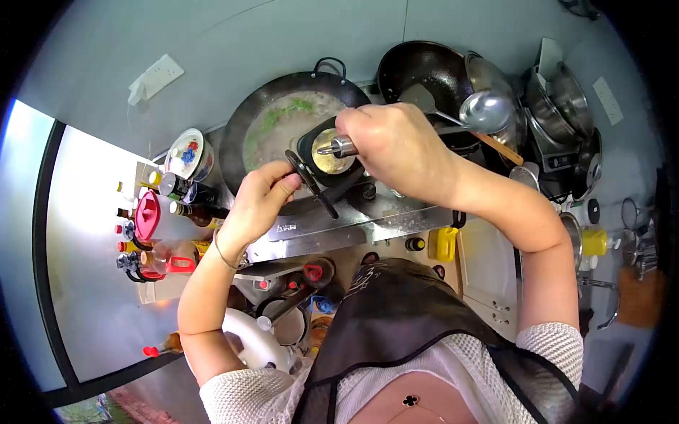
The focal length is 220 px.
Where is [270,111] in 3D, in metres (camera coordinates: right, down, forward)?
(-0.190, -0.280, 0.547)

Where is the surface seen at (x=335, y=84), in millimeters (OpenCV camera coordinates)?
(-8, -334, 508)

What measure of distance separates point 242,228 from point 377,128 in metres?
0.168

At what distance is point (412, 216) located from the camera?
0.585 metres

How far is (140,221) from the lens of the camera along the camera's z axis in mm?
391

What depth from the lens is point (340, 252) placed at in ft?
4.363

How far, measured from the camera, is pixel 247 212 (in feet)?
0.728

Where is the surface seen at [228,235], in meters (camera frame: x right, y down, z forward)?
(-0.121, 0.026, 0.220)

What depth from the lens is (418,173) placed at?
0.160 metres

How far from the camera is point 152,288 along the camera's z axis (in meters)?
0.595

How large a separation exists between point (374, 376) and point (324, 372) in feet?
0.205

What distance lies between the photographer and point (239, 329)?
0.576 meters

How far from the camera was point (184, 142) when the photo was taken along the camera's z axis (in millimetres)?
580

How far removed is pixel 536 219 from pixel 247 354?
75.5 cm

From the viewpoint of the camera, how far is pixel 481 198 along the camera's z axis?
169 millimetres

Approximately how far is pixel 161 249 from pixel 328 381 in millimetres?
496
